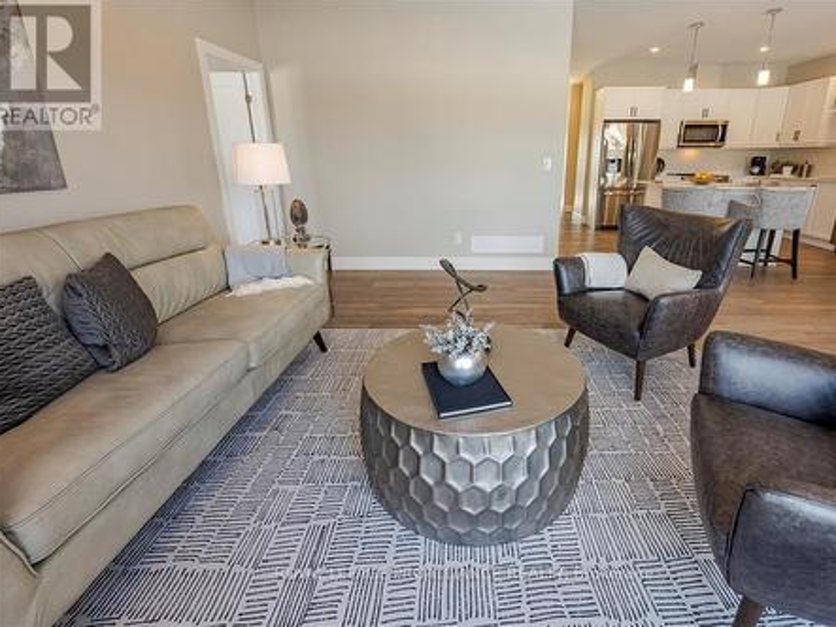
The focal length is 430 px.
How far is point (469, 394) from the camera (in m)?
1.421
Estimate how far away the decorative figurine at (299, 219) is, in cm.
337.1
